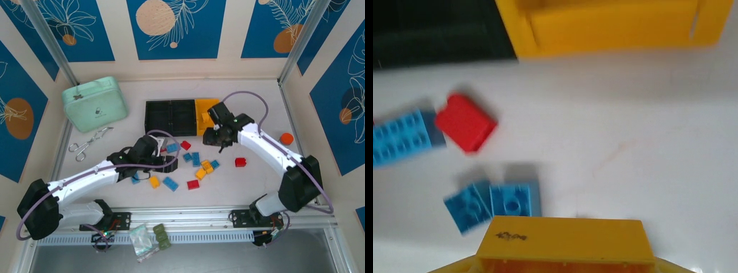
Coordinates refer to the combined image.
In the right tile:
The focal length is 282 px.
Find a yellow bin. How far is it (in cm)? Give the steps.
Pixel: (613, 25)
Edge pixels: (506, 29), (723, 29)
Span in pixels = 723 − 506 = 217 px
True span ≈ 12.0 cm
Distance from the camera = focal length × true span / span in pixels = 282 × 12.0 / 217 = 15.6 cm
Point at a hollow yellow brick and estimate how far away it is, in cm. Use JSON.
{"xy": [563, 242], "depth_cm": 8.2}
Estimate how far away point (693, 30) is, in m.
0.156
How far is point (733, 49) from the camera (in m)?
0.180
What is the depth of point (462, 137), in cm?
21.5
